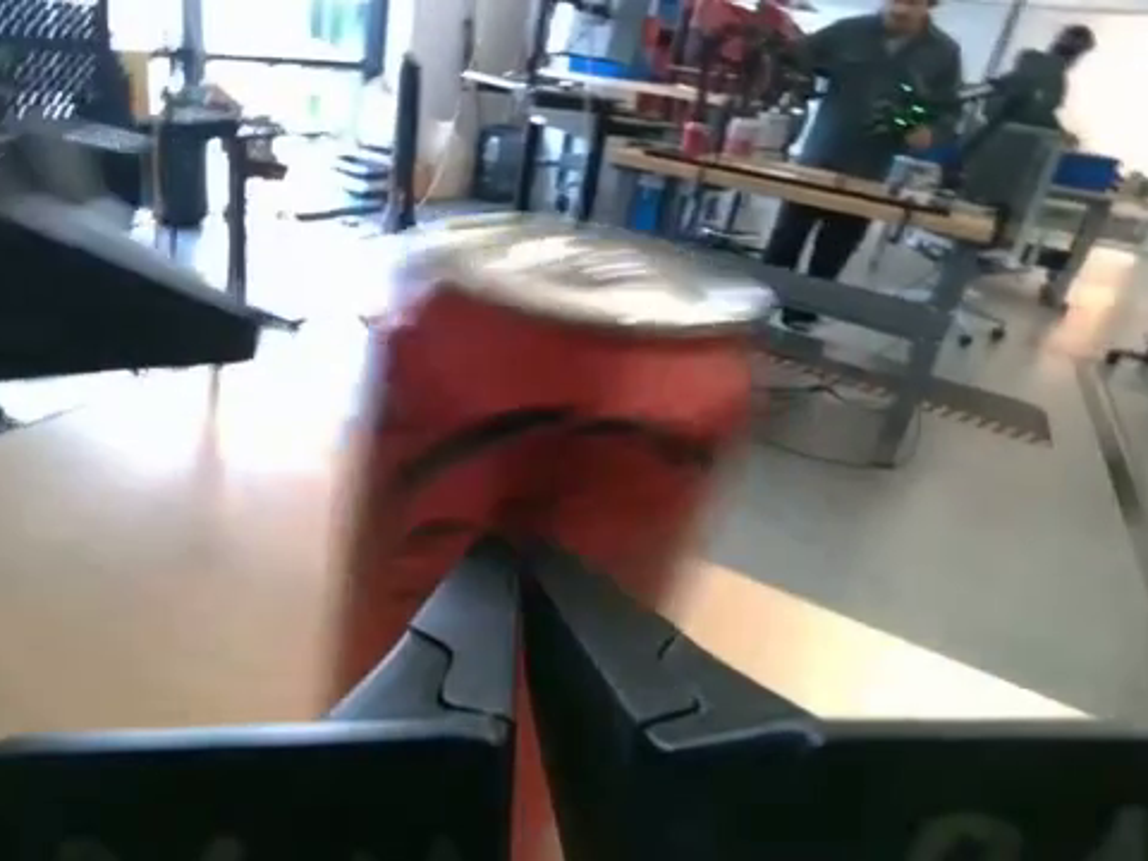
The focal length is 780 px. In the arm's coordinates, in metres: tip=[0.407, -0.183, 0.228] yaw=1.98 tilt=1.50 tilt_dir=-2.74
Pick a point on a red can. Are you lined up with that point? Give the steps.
Red can: pixel (553, 455)
Spot straight below the gripper: (537, 563)
Gap right in the picture ≈ 0.000 m
Gap up in the picture ≈ -0.001 m
Picture right, in the arm's axes = (cos(yaw), sin(yaw)) = (cos(1.98), sin(1.98)) = (-0.398, 0.917)
Picture up, in the arm's axes = (-sin(yaw), cos(yaw)) = (-0.917, -0.398)
Move = gap right * picture right + gap up * picture up = 0.000 * (-0.398, 0.917) + (-0.001) * (-0.917, -0.398) = (0.001, 0.000) m
Target = tip + move = (0.407, -0.183) + (0.001, 0.000) = (0.408, -0.183) m
Length of the move = sqrt(0.001^2 + 0.000^2) = 0.001 m
Lined up (within 0.02 m)? 0.001 < 0.02, so yes
